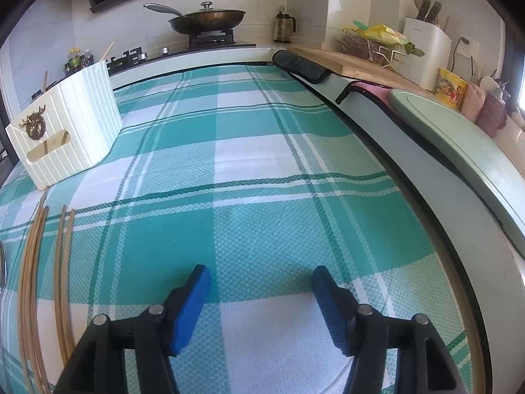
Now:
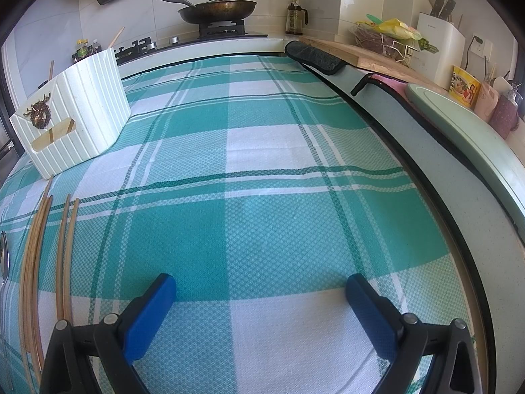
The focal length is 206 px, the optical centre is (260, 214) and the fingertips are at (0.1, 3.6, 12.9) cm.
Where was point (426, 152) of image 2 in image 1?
[409, 156]
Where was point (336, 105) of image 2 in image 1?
[322, 113]
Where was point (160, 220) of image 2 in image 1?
[153, 229]
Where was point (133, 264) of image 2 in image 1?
[128, 271]
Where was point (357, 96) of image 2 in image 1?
[341, 104]
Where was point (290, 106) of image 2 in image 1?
[276, 116]
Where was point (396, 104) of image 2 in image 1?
[378, 110]
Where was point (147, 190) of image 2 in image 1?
[140, 201]
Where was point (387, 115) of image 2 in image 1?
[371, 121]
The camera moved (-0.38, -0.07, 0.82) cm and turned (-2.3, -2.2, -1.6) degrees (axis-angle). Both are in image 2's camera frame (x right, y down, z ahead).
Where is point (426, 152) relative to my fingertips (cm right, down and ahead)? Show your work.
Same point in image 1: (409, 156)
Lens distortion: too large to triangulate
Estimated depth ~ 13.4 cm
Right of the camera ~ 15.0 cm
Down from the camera ~ -5.6 cm
From the fingertips = (right, down, depth) - fingertips = (15.0, -5.6, 13.4) - (0.1, 3.6, 12.9) = (14.9, -9.2, 0.5) cm
Between the fingers? no
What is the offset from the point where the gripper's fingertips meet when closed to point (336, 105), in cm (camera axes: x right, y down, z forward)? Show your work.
Same point in image 1: (322, 113)
Lens distortion: too large to triangulate
Estimated depth ~ 25.4 cm
Right of the camera ~ 11.2 cm
Down from the camera ~ -15.9 cm
From the fingertips = (right, down, depth) - fingertips = (11.2, -15.9, 25.4) - (0.1, 3.6, 12.9) = (11.1, -19.5, 12.5) cm
Between the fingers? no
